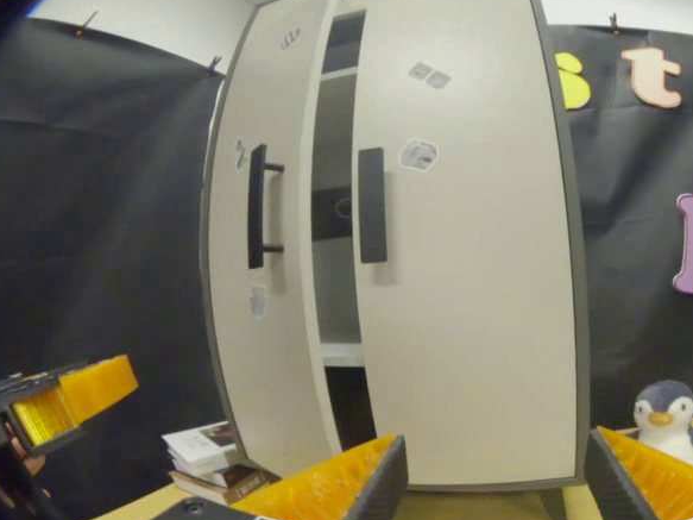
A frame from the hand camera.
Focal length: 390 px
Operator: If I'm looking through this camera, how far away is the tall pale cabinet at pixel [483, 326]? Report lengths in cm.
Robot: About 39.1 centimeters.
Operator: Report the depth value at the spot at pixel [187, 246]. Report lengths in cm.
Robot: About 106.2 centimeters.
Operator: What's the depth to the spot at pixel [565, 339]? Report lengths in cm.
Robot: About 35.5 centimeters.
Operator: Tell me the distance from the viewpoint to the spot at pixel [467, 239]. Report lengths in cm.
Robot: About 40.3 centimeters.
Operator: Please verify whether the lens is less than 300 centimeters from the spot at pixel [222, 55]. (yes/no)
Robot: Yes.
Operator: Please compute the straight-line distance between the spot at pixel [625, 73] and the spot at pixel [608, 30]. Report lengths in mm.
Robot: About 231 millimeters.
